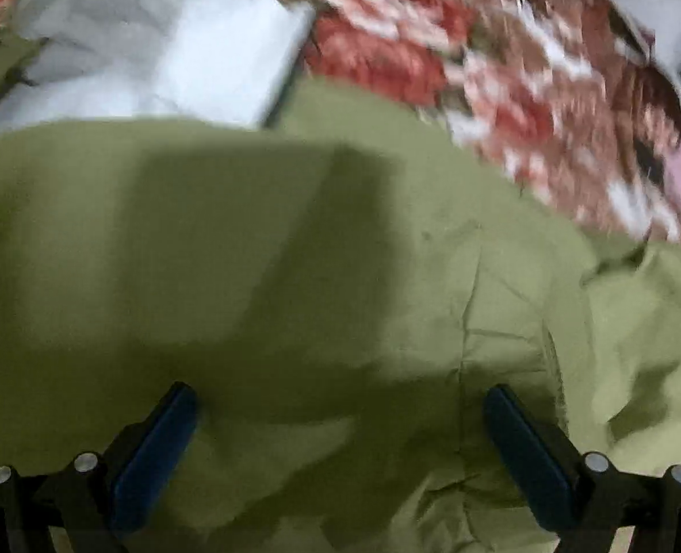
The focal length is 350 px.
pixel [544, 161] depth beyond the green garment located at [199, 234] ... 14.2 centimeters
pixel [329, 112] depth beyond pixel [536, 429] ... 7.2 centimeters
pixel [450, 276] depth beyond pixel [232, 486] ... 4.3 centimeters
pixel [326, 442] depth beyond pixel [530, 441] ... 2.6 centimeters
